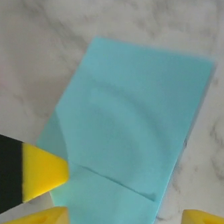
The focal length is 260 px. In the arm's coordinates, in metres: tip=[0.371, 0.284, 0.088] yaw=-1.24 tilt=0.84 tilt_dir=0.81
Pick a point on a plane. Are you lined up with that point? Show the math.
Plane: pixel (131, 125)
Where the gripper would land if it went straight down: (185, 213)
Gap right in the image ≈ -0.035 m
Gap up in the image ≈ 0.059 m
Image right, in the arm's axes = (cos(yaw), sin(yaw)) = (cos(-1.24), sin(-1.24)) = (0.325, -0.946)
Image up, in the arm's axes = (-sin(yaw), cos(yaw)) = (0.946, 0.325)
Move = gap right × image right + gap up × image up = -0.035 × (0.325, -0.946) + 0.059 × (0.946, 0.325) = (0.044, 0.052) m
New position = tip + move = (0.371, 0.284) + (0.044, 0.052) = (0.415, 0.336) m
Distance to move = √(0.044² + 0.052²) = 0.068 m
Lined up (within 0.02 m)? 0.068 ≥ 0.02, so no
